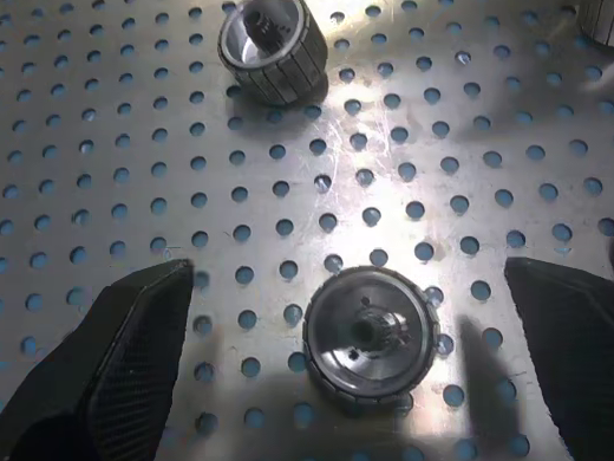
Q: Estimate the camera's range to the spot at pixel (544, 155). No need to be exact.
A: 16 cm
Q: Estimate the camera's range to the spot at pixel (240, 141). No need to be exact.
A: 17 cm
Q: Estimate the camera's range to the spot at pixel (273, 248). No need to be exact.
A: 16 cm
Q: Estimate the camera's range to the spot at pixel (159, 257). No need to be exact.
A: 16 cm
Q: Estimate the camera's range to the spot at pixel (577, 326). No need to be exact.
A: 8 cm
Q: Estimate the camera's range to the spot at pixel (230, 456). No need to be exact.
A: 13 cm
